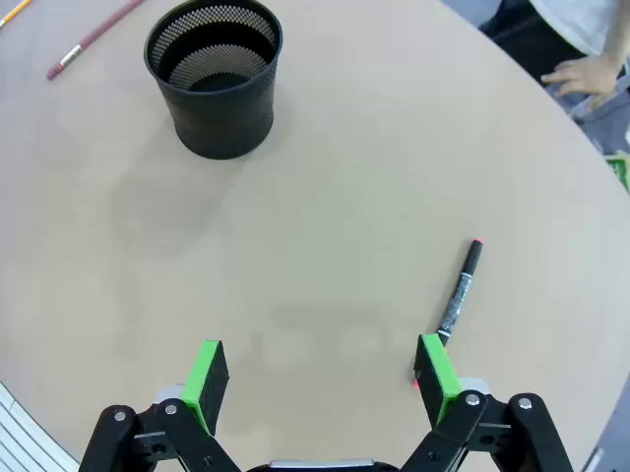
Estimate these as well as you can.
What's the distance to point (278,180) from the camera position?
10.8 inches
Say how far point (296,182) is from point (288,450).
8.3 inches
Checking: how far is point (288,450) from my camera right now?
9.7 inches
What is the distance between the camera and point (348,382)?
10.3 inches
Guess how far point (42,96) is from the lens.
9.9 inches
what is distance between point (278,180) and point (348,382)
6.5 inches
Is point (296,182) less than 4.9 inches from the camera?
no
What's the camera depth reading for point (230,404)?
9.7 inches
